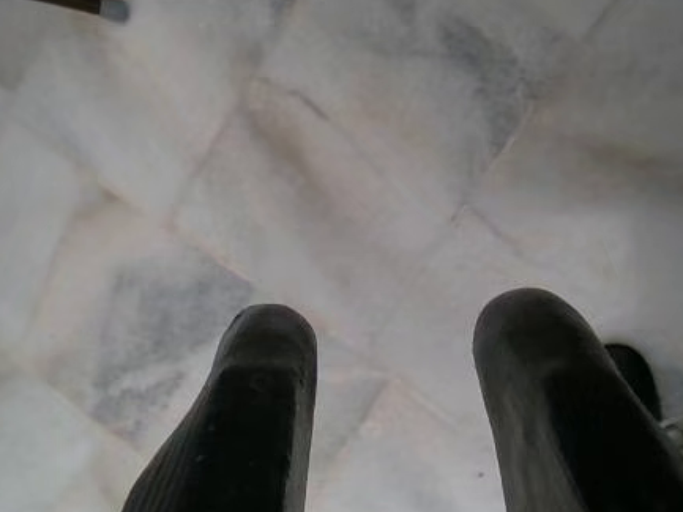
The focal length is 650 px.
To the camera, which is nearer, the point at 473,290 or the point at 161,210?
the point at 473,290

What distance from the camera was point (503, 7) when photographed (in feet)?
2.19

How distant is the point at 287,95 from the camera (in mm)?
729

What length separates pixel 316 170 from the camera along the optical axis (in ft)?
2.35

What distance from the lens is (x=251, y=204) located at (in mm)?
737

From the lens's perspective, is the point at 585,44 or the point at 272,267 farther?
the point at 272,267

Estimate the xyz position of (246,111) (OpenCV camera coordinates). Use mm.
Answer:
(-106, -161, 742)

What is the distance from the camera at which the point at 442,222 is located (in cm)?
67.4

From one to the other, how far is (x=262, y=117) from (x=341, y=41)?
0.12 meters

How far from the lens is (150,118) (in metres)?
0.78

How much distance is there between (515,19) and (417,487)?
1.607ft

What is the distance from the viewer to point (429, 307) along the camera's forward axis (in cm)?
67.3

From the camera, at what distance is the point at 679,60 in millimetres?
620

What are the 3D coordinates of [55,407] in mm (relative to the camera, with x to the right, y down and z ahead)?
(-360, 191, 811)

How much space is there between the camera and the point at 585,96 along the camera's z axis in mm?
641

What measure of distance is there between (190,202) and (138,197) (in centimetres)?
7.1

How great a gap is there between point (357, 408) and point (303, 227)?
0.676 ft

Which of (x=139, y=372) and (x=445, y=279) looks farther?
(x=139, y=372)

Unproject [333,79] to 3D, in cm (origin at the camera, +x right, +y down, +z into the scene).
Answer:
(-0.9, -18.9, 71.4)

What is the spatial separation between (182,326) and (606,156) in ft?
1.62

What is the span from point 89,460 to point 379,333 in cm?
40.8
